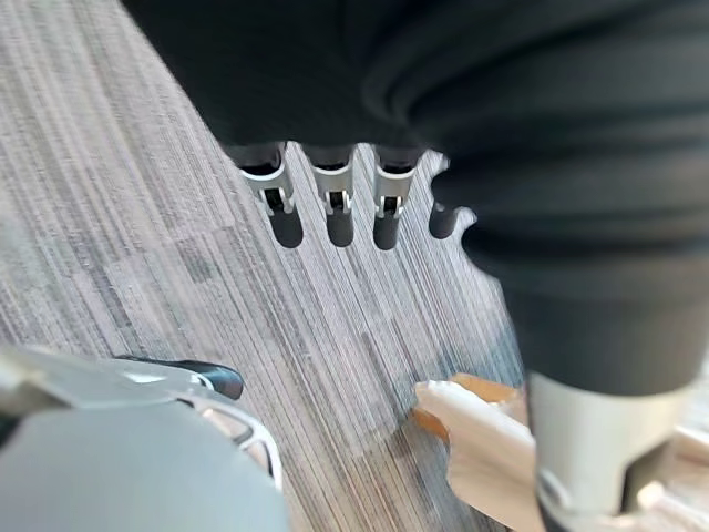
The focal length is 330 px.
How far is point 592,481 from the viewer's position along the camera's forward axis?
72 mm

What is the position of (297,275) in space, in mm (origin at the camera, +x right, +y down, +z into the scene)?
(-120, -1, 604)

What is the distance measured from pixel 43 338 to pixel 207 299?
0.697 ft

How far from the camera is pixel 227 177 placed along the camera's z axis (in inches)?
21.97

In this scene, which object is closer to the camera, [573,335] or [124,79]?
[573,335]

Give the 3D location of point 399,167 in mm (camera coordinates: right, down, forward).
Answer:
(15, -47, 145)

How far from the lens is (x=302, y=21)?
0.186 feet

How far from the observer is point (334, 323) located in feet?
2.06

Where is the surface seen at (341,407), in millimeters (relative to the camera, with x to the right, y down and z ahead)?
(-42, 245, 627)

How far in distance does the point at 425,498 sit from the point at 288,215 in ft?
2.37

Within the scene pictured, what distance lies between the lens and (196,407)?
0.401 feet

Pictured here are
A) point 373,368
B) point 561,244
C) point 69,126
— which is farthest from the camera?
point 373,368

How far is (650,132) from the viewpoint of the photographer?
0.150 ft

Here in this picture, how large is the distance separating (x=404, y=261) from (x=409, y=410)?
30.5cm

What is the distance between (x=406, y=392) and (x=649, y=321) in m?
0.67

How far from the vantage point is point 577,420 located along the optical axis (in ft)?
0.23

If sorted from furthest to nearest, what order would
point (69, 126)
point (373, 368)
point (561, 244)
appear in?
point (373, 368) → point (69, 126) → point (561, 244)

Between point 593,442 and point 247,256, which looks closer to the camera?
point 593,442

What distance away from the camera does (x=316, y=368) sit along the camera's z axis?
0.61 meters

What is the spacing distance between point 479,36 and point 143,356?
0.60 m

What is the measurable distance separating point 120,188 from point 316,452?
0.54 m

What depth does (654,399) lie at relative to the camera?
0.202 feet

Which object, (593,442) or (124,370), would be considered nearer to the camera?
(593,442)
